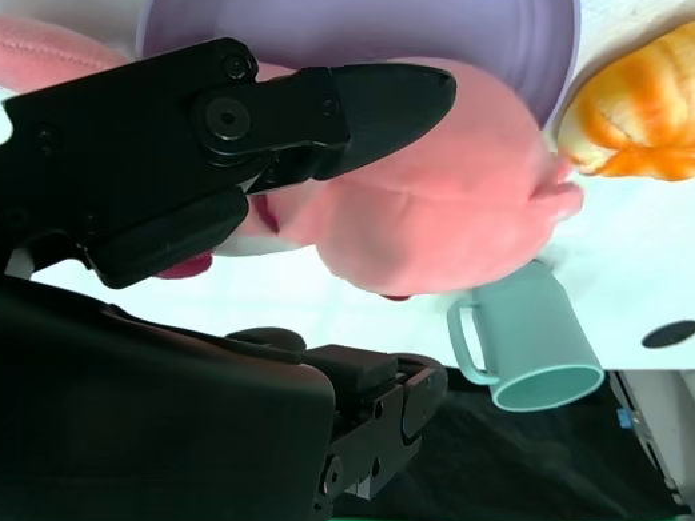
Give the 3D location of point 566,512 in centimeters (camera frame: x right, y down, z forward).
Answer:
(34.3, 39.6, 81.6)

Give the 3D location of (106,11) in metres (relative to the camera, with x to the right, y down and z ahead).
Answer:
(-0.103, -0.106, 0.222)

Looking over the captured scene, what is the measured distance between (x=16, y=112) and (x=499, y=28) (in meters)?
0.23

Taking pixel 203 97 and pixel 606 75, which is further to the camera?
pixel 606 75

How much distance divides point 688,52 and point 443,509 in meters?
0.69

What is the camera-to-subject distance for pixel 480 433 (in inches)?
33.07

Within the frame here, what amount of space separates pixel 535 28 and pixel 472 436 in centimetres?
71.4

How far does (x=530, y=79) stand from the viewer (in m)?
0.27

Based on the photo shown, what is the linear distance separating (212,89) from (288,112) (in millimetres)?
14

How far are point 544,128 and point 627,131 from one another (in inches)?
1.85

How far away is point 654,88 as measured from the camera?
0.832 feet

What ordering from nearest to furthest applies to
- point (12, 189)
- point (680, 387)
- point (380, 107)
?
point (12, 189), point (380, 107), point (680, 387)

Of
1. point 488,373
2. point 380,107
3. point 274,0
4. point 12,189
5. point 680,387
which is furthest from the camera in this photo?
point 680,387

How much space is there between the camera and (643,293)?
1.543 ft

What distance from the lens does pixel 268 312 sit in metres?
0.42

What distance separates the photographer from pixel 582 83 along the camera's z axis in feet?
0.93

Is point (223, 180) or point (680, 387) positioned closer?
point (223, 180)

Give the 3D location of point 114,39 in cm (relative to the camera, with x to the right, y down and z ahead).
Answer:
(-10.4, -9.9, 23.3)

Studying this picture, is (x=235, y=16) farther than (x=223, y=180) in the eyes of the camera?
Yes

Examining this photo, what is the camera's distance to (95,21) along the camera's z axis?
0.738 feet

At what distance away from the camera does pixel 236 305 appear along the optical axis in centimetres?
40.6

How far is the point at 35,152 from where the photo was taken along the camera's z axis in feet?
0.23
